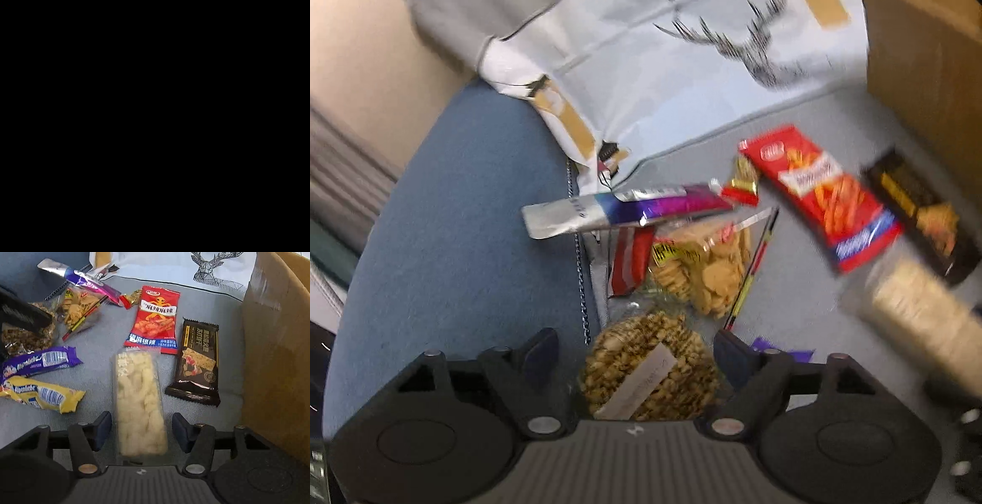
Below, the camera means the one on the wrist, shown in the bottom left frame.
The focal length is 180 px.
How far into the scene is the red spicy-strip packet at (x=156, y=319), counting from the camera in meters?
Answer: 0.247 m
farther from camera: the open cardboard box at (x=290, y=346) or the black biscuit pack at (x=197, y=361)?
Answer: the black biscuit pack
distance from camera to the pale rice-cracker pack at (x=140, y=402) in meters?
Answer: 0.145 m
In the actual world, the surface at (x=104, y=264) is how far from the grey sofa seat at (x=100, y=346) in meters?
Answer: 0.290 m
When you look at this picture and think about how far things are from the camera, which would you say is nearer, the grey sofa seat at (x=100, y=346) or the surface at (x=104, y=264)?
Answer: the grey sofa seat at (x=100, y=346)
